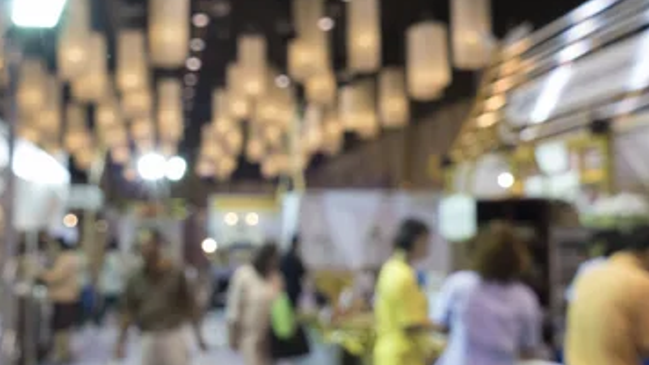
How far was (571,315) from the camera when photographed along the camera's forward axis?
3168 mm

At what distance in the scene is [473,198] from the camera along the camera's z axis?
5222 millimetres

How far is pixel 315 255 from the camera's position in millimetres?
8781

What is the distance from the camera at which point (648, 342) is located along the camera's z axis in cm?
290

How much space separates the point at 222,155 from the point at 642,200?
39.4 feet

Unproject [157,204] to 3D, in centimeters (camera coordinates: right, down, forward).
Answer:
(-377, 49, 1737)

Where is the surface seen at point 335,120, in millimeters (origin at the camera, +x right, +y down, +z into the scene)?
(161, -958, 12159)

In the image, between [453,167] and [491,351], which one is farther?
[453,167]

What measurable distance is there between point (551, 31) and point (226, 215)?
8.71 m

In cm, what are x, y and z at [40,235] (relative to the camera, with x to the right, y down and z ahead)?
(-408, 76, 1097)

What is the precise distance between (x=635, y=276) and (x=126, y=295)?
312 cm

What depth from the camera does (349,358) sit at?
593cm

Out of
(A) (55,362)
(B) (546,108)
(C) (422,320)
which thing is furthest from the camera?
(A) (55,362)

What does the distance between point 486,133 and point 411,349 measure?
3.05 meters

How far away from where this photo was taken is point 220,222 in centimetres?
1392

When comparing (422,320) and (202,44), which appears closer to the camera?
(422,320)

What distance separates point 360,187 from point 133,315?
37.7 feet

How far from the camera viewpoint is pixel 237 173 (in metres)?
26.7

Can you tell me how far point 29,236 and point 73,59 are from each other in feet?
9.44

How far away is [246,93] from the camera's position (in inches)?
333

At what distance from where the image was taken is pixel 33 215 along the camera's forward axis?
7795mm

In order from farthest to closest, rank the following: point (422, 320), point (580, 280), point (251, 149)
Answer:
point (251, 149)
point (422, 320)
point (580, 280)

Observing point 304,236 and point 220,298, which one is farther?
point 220,298
